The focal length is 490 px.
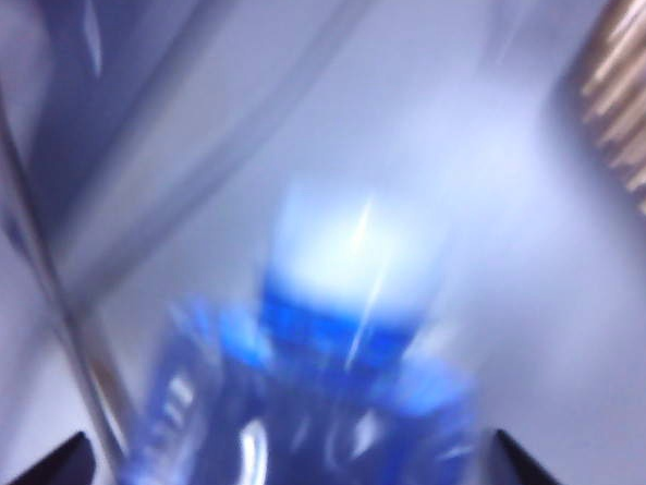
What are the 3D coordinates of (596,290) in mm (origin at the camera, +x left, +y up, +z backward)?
(-62, -11, -112)

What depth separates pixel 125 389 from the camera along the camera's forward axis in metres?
0.134

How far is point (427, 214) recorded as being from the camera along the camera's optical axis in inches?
4.79

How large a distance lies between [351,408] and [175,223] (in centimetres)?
6.7

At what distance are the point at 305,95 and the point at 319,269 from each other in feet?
0.152

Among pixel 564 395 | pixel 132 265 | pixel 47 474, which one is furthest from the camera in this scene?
pixel 132 265

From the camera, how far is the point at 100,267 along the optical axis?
0.139 m

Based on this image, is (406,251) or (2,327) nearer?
(406,251)

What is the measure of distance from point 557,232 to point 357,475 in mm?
74

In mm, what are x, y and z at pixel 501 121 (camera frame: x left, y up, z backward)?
(-44, 30, -120)

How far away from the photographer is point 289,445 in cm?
12.3

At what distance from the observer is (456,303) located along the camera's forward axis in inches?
4.65

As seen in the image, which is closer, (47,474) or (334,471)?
(47,474)

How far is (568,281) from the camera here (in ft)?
0.372

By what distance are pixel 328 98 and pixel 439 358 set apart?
7.1 centimetres

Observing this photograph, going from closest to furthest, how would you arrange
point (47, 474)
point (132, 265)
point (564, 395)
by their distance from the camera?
point (47, 474) < point (564, 395) < point (132, 265)

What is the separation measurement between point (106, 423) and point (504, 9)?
14.9cm

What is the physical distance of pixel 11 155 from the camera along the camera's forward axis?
145mm

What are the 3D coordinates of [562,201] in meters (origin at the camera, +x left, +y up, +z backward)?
(-0.056, 0.010, -0.115)

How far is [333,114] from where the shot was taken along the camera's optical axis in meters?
0.129

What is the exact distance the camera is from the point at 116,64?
0.464ft

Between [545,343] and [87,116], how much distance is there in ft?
0.441
